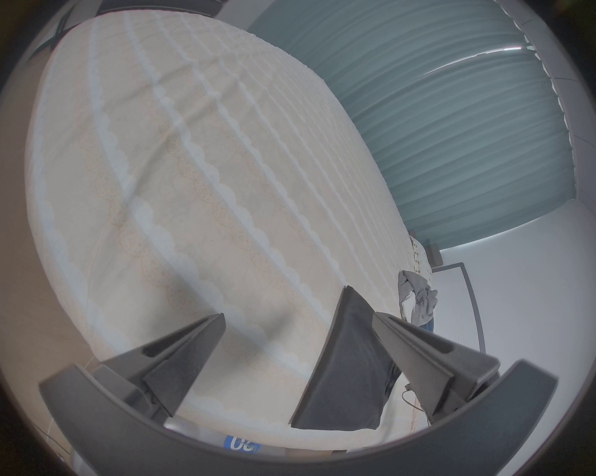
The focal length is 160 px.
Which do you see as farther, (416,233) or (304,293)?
(416,233)

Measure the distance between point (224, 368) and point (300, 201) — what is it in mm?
219

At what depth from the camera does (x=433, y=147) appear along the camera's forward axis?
101.2cm

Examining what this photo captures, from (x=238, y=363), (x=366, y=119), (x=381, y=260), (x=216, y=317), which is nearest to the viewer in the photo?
(x=216, y=317)

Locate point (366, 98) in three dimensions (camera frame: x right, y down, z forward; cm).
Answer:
(60.3, -121.0, 105.3)

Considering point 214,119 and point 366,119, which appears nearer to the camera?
point 214,119

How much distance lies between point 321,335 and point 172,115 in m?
0.318

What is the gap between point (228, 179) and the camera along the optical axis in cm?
15.8

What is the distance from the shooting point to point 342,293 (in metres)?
0.251

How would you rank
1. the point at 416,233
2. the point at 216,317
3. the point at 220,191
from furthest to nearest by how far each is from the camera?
1. the point at 416,233
2. the point at 220,191
3. the point at 216,317

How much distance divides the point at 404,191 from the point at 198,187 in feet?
5.640

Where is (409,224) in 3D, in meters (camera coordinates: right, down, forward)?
(1.216, -0.141, 1.521)

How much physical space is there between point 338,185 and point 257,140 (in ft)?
0.719

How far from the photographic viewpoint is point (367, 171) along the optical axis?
70.8 cm

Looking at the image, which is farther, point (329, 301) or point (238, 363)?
point (329, 301)

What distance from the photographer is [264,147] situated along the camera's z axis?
21.3cm

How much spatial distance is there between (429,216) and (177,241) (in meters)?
1.927

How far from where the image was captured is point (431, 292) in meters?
0.529

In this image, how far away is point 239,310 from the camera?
0.130m

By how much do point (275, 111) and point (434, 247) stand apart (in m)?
2.029

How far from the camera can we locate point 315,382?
15.0cm

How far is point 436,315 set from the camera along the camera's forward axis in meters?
0.944

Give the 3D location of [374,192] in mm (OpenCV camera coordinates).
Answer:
(339, -200, 653)
